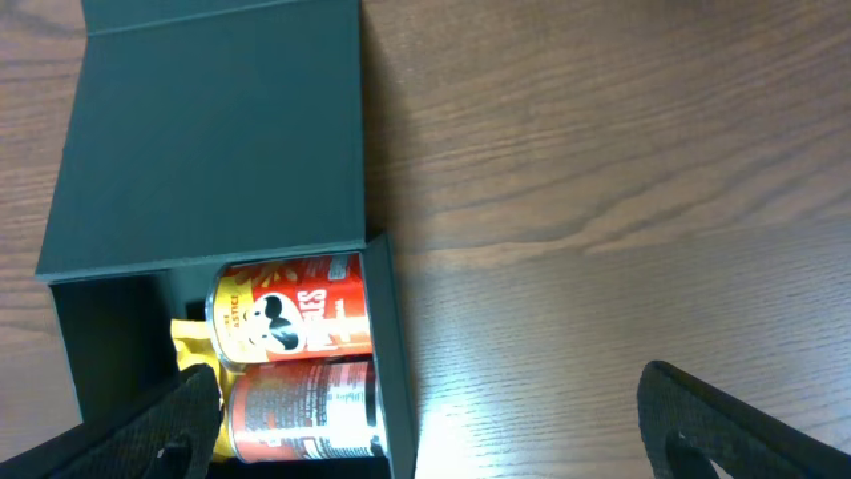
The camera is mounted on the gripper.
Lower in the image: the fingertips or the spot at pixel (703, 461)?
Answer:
the spot at pixel (703, 461)
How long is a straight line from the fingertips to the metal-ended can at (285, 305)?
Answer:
roughly 18.2 cm
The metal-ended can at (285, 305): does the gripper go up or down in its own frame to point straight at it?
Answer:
down
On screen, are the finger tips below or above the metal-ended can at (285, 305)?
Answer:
below
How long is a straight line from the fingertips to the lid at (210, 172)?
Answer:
roughly 22.3 cm
